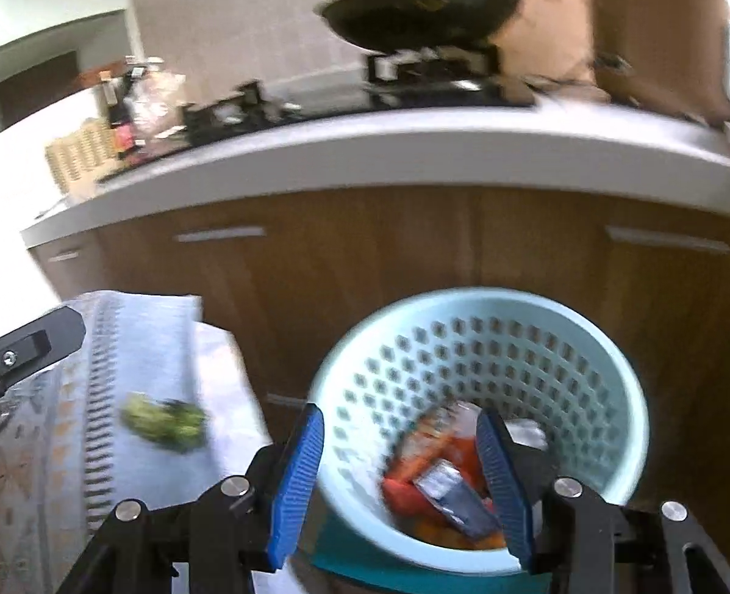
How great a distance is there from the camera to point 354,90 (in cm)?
58.4

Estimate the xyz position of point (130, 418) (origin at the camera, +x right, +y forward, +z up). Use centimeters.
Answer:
(-19.1, 24.7, -9.2)

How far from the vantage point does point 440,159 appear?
0.965ft

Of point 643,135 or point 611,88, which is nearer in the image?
point 643,135

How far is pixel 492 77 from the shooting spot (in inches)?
18.82

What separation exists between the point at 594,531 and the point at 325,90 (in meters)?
0.795

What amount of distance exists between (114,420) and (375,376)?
251 millimetres

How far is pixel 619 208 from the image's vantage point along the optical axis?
0.896 feet

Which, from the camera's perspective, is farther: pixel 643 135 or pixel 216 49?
pixel 216 49

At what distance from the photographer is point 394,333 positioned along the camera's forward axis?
1.206 feet

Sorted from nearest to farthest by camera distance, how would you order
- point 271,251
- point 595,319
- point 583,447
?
point 583,447
point 595,319
point 271,251

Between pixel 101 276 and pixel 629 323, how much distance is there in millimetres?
848

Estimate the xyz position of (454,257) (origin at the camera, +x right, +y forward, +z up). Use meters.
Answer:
(0.089, 0.372, 0.041)

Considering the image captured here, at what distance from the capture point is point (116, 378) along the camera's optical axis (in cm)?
28.1

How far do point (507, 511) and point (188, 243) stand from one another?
0.498 meters

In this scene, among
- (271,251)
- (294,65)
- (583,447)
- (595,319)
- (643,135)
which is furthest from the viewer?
(294,65)

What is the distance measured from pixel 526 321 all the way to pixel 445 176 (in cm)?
16.4

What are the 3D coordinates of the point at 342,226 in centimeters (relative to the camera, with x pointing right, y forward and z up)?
(-2.4, 38.6, 7.3)

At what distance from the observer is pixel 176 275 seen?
52.3 centimetres

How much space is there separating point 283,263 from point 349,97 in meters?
0.261

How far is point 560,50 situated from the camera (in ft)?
1.834

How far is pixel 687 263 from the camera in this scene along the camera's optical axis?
0.274 m

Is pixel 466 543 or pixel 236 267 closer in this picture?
pixel 466 543
